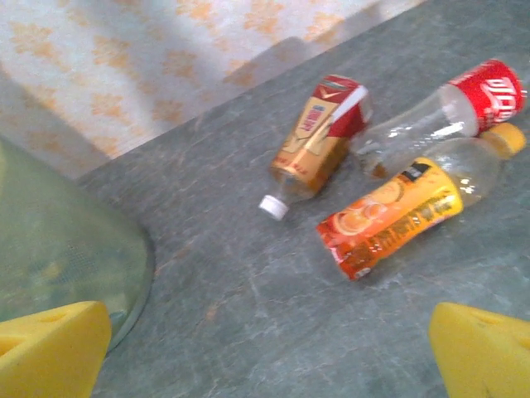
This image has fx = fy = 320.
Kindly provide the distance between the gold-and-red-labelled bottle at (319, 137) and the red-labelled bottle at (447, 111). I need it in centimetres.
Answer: 12.9 cm
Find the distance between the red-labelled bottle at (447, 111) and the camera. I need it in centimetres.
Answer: 31.6 cm
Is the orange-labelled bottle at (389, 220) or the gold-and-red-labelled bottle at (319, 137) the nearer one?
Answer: The orange-labelled bottle
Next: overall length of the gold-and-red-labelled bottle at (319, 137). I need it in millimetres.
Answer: 182 mm
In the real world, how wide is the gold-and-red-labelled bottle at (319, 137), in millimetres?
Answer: 68 mm
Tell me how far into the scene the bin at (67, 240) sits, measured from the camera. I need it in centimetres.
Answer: 33.2 cm
